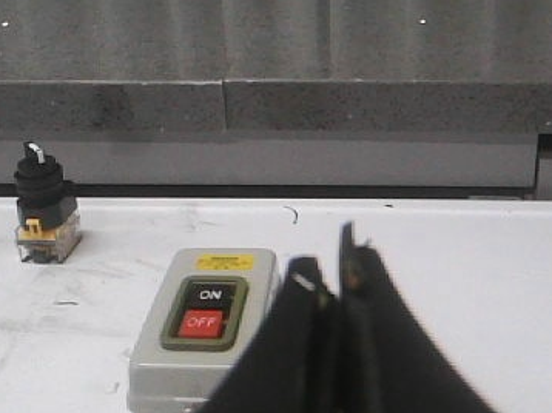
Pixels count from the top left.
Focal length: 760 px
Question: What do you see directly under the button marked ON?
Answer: The red button marked OFF is directly under the ON button.

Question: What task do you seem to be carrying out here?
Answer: Reaching for a switch box, perhaps to press it

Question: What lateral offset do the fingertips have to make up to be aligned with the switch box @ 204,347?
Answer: left: 2.2 in

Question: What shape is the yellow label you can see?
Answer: Rectangular

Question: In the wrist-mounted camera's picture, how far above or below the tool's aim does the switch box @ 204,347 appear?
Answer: down: 5.7 in

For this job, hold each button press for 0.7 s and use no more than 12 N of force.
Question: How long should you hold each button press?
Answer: I should hold each button press for 0.7 s.

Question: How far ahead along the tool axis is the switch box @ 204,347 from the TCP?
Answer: 6.9 in

